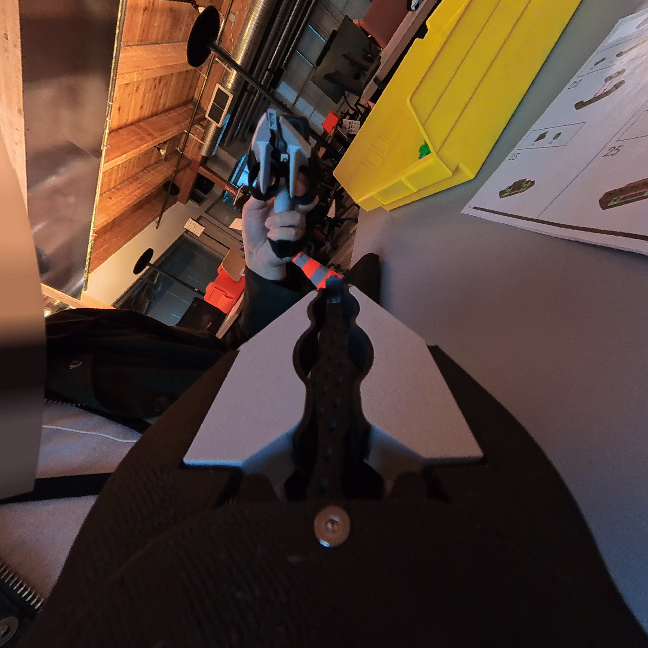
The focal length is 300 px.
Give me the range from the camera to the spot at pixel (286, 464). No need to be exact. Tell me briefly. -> About 0.07 m.
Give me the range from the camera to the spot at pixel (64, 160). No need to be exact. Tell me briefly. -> About 3.16 m.
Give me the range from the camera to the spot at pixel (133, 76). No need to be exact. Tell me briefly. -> About 3.78 m.
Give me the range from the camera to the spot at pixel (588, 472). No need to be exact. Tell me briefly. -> About 0.11 m.
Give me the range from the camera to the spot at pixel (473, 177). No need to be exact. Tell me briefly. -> About 0.29 m.
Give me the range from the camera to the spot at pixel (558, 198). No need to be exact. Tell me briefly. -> About 0.19 m.
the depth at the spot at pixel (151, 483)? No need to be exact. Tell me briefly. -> 0.06 m.
